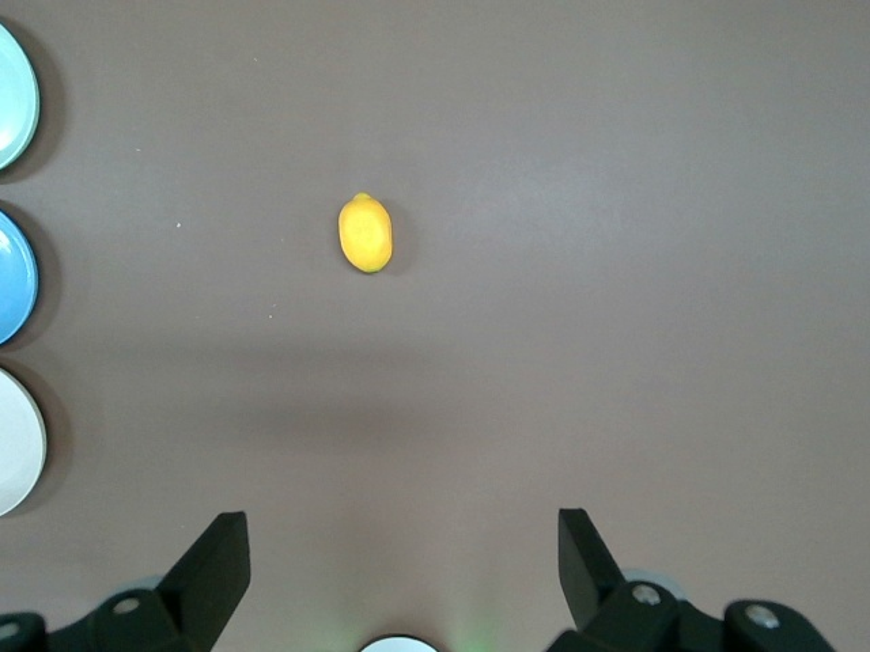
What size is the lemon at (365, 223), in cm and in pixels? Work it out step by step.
Actual size ~ 9.0 cm
Edge pixels: (365, 193), (365, 272)
Size in pixels = 272 - 193 = 79 px
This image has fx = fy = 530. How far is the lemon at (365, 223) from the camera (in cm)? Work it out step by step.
Depth = focal length * actual size / size in pixels = 530 * 9.0 / 79 = 60.4 cm
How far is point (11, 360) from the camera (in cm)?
68.1
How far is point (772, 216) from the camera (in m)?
0.626
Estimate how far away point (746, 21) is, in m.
0.597
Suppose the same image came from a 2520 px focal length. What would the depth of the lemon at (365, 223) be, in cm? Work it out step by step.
Depth = focal length * actual size / size in pixels = 2520 * 9.0 / 79 = 287.1 cm
